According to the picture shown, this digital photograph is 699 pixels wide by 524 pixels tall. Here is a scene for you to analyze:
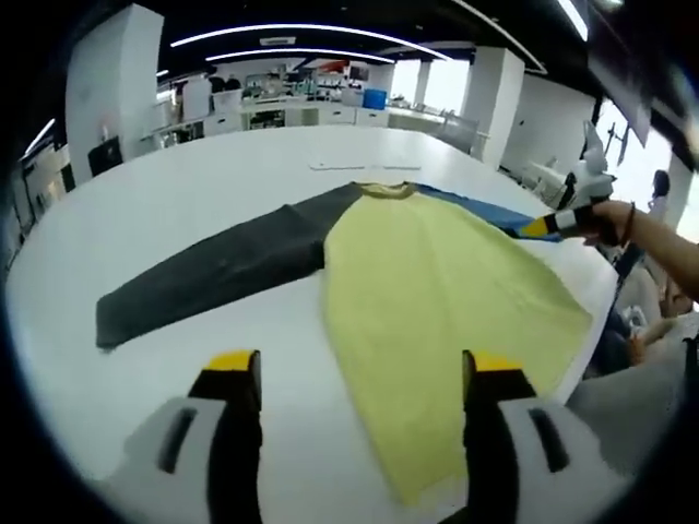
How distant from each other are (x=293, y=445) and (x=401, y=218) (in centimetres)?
32.1

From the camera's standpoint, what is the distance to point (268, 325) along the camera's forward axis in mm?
191

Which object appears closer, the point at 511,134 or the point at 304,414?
the point at 304,414

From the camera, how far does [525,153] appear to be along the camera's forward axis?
3.574m

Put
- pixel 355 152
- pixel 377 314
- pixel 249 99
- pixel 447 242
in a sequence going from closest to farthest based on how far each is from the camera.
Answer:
pixel 377 314, pixel 447 242, pixel 355 152, pixel 249 99

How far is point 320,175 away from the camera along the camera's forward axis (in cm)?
46.1

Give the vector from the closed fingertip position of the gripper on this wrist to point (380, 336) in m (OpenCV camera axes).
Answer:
(0.021, 0.021, 0.072)

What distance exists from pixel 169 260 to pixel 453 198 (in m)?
0.514

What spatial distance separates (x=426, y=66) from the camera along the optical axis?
4.426 meters

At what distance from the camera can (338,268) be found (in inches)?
10.05

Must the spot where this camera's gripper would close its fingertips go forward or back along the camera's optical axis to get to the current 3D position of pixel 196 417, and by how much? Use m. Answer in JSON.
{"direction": "back", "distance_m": 0.077}

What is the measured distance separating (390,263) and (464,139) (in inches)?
113.19

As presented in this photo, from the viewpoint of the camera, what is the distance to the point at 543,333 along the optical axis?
20.7 cm

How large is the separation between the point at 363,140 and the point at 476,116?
413.0 cm

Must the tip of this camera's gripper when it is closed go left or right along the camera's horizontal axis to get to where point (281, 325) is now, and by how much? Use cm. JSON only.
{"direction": "left", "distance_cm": 6.8}

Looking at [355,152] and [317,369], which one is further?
[355,152]

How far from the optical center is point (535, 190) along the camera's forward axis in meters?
1.794

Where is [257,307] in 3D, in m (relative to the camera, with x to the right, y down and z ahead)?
(-0.099, 0.049, 0.204)

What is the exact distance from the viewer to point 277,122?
4037mm

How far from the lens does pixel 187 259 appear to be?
9.08 inches

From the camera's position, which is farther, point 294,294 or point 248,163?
point 248,163

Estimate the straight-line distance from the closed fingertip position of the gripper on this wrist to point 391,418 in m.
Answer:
0.078

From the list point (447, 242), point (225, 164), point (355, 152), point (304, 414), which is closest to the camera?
point (304, 414)

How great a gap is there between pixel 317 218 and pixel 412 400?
0.852 ft

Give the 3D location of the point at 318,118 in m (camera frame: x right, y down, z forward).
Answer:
(-0.423, -1.420, 2.040)

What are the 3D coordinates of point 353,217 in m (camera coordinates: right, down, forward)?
(-0.009, -0.057, 0.334)

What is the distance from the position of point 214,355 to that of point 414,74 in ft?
23.419
